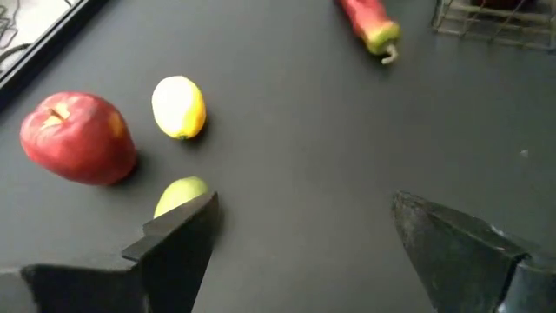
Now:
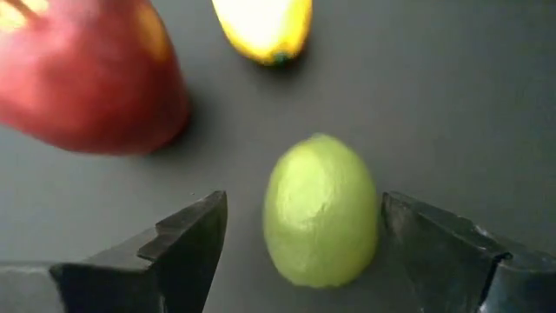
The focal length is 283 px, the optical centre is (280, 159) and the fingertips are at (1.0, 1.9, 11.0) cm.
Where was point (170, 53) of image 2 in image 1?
[126, 134]
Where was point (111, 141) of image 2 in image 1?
[89, 175]
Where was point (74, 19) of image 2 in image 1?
[79, 121]
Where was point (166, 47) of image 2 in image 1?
[123, 131]
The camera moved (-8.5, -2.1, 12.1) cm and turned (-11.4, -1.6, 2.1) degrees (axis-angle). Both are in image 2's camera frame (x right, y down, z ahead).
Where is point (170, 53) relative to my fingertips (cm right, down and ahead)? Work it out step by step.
Match in image 1: (126, 134)
Lens distortion: too large to triangulate
Depth by eye ≈ 12.4 cm
Right of the camera = (x - centre x) × depth / focal length = (170 - 280) × 12.4 / 283 = -4.8 cm
Down from the camera = (y - centre y) × depth / focal length = (53 - 159) × 12.4 / 283 = -4.6 cm
Offset = (right, down, depth) - fingertips = (-4.8, -4.6, 12.4) - (1.0, 1.9, 11.0) = (-5.8, -6.5, 1.4) cm
Would the fingertips close on that exact spot? no
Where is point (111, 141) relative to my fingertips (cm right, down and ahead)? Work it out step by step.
Match in image 1: (89, 175)
Lens distortion: small, but the point shifts too little to triangulate reliably
Depth by eye ≈ 11.1 cm
Right of the camera = (x - centre x) × depth / focal length = (111 - 280) × 11.1 / 283 = -6.6 cm
Down from the camera = (y - centre y) × depth / focal length = (141 - 159) × 11.1 / 283 = -0.7 cm
Offset = (right, down, depth) - fingertips = (-6.6, -0.7, 11.1) - (1.0, 1.9, 11.0) = (-7.6, -2.6, 0.1) cm
Would the fingertips close on that exact spot? no
